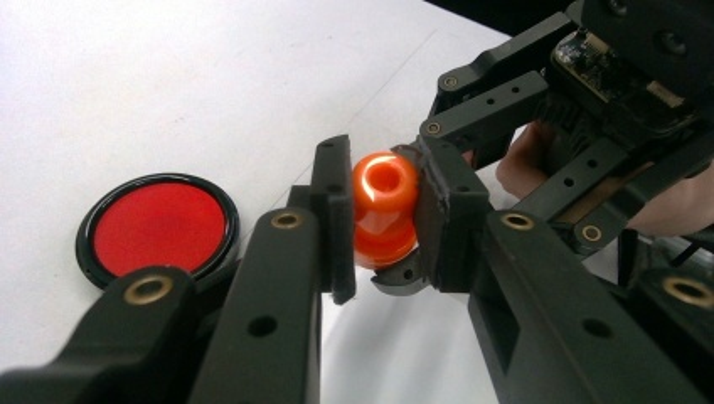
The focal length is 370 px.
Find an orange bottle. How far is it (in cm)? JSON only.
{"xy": [384, 214], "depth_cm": 9.9}
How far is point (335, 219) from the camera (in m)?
0.080
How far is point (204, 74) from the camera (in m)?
0.263
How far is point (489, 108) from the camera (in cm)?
13.6
